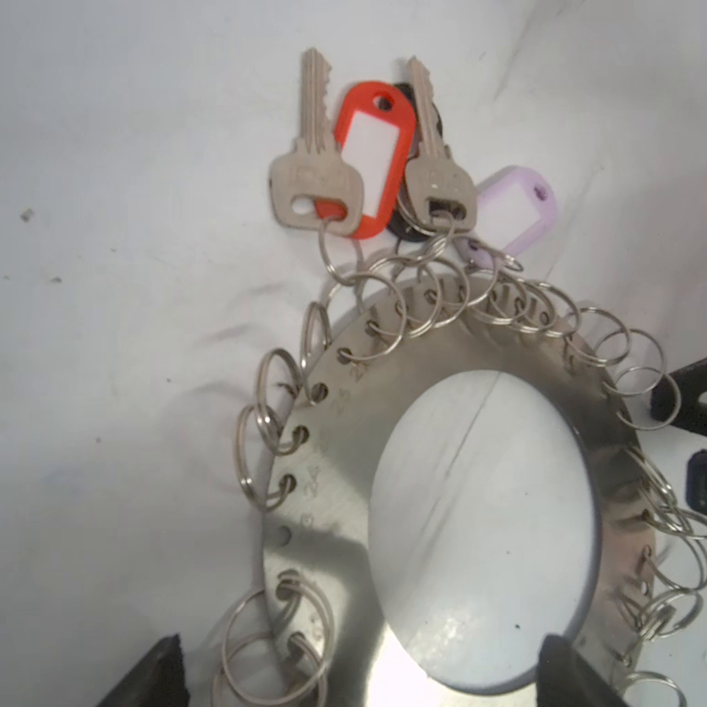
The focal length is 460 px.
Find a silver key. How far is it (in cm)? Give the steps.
Location: (312, 173)
Edges: (316, 50), (316, 228)
Span in pixels = 228 - 50 = 178 px
True span ≈ 5.2 cm
Depth = focal length * true span / span in pixels = 460 * 5.2 / 178 = 13.4 cm
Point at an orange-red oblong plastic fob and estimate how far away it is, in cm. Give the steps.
Location: (377, 118)
Edges: (341, 153), (403, 169)
Span in pixels = sqrt((403 - 341)^2 + (169 - 153)^2) = 64 px
True span ≈ 1.9 cm
Depth = focal length * true span / span in pixels = 460 * 1.9 / 64 = 13.7 cm
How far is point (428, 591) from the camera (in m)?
0.127
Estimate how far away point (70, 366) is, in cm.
9.9
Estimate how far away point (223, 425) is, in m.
0.110
